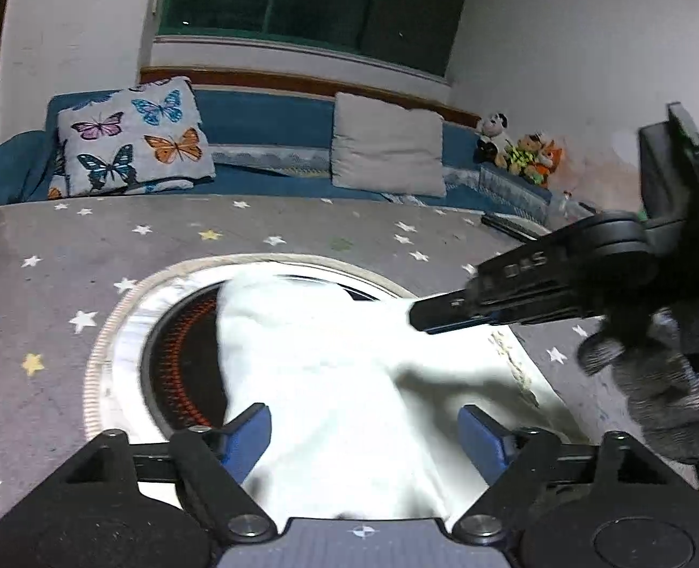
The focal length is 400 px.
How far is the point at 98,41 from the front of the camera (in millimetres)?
1313

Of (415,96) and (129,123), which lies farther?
(415,96)

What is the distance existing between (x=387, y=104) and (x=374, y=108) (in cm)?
7.6

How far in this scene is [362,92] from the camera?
7.330ft

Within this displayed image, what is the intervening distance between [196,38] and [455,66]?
71.55 inches

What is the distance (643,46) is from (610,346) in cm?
202.0

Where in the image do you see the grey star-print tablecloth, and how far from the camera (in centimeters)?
(41, 270), 30.9 centimeters

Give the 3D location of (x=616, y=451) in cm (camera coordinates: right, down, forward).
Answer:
(6.4, 3.9, 7.3)

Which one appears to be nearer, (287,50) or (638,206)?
(638,206)

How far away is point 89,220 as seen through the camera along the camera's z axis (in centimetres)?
41.1

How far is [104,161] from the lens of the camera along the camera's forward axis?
1205mm

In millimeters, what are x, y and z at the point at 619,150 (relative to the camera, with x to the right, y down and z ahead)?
(1253, -656, 1485)

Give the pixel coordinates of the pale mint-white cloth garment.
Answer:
[341, 366]

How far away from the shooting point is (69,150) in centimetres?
116.6

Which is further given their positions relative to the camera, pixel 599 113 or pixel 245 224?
pixel 599 113

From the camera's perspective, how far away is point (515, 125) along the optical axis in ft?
6.901

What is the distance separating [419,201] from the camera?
5.960ft

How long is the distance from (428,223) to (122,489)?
582 millimetres

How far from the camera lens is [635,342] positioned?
0.145 meters
